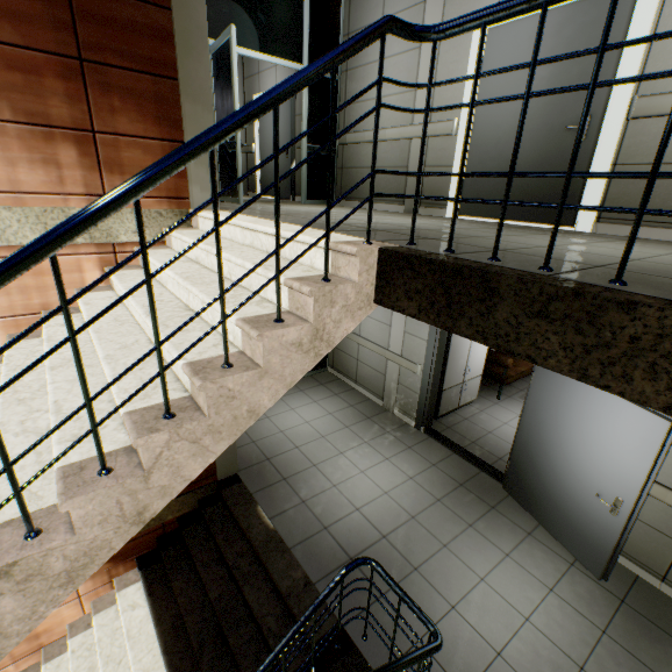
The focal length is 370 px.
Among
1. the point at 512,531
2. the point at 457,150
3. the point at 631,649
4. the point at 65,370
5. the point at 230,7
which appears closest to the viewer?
the point at 65,370

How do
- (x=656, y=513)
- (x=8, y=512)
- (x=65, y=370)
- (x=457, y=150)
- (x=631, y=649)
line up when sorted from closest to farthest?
(x=8, y=512) → (x=65, y=370) → (x=631, y=649) → (x=656, y=513) → (x=457, y=150)

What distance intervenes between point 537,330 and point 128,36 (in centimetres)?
392

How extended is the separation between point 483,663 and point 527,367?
5.72m

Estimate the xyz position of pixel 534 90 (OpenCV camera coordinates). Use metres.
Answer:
(2.15, -2.65, 4.04)

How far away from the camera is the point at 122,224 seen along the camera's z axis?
3539mm

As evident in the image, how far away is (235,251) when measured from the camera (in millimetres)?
2632

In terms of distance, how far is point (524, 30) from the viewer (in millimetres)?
4018

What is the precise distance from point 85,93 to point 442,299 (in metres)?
3.43

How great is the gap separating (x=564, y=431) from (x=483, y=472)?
1664mm

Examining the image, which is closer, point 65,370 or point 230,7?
point 65,370

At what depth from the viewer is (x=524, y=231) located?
3430mm

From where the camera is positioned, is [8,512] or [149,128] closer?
[8,512]

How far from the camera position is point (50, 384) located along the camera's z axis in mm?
2209

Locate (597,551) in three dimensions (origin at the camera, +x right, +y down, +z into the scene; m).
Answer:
(2.81, 2.32, 3.86)

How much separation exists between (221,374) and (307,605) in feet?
10.3

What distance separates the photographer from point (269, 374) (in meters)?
1.77

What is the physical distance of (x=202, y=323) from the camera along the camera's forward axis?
2.26m

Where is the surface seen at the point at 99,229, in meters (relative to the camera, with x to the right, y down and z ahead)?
(-2.13, -0.95, 3.45)

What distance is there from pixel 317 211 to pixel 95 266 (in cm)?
262

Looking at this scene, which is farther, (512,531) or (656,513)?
(512,531)

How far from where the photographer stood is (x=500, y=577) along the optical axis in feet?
12.8

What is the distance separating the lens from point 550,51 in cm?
386
